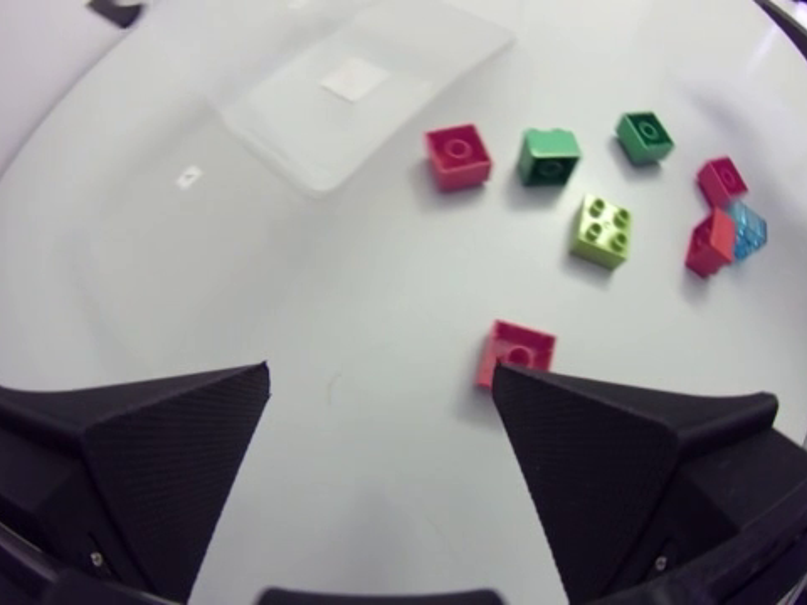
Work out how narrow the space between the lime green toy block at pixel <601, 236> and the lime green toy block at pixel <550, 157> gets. 2.1 cm.
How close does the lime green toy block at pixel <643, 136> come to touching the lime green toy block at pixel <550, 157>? 5.3 cm.
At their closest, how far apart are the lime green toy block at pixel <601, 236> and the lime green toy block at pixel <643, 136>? 5.3 cm.
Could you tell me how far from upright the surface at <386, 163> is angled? 90°.
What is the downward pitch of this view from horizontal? 74°.
